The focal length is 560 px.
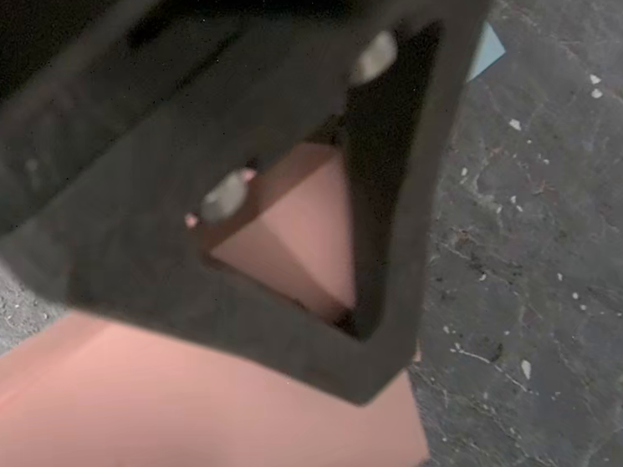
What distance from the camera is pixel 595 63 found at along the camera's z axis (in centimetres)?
38.7

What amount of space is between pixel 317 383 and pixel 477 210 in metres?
0.272

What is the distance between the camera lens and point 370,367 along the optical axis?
0.105 m

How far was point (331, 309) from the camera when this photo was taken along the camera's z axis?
0.101m

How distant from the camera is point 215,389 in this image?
0.307 feet

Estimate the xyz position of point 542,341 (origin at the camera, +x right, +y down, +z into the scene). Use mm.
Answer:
(115, 54, 372)

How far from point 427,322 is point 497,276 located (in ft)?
0.154

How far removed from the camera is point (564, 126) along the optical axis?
1.240 ft

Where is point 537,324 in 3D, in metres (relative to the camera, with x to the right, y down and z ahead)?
(0.112, 0.046, 0.371)

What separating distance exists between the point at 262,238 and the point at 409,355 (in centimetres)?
3.8

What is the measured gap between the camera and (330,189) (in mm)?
92

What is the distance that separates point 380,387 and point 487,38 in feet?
0.901

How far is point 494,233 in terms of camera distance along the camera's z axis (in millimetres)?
359

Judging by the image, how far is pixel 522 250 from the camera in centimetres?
36.6

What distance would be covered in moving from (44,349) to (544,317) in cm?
33.4

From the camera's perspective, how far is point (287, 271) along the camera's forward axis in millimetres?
92

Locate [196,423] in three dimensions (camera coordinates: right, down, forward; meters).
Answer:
(-0.019, 0.030, 0.094)
